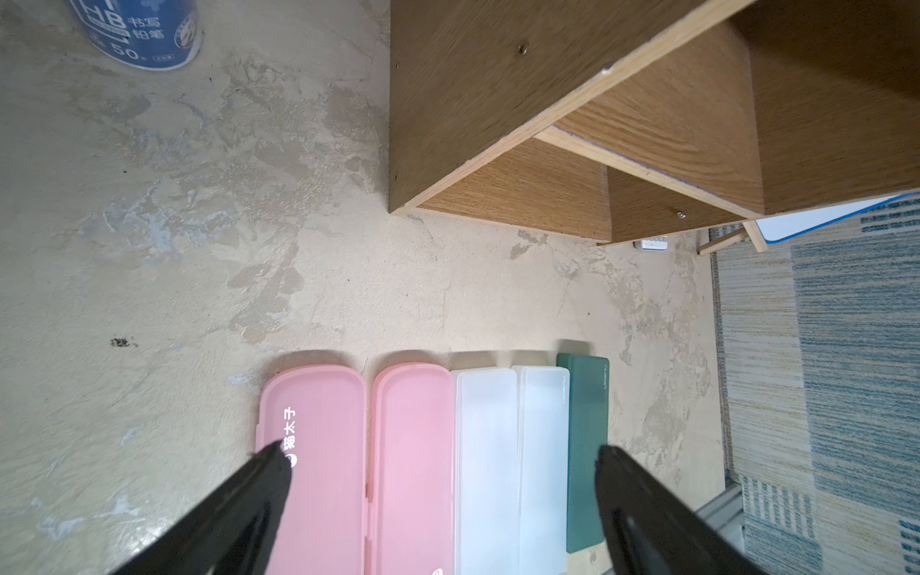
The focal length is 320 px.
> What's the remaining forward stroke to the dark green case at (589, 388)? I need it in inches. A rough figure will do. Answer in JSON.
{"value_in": 9}
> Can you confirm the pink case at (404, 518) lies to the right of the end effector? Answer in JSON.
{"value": false}
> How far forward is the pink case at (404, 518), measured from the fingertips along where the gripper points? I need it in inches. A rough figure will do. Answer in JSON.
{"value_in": 3}
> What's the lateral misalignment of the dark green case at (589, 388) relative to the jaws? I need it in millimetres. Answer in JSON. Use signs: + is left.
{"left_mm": -170}
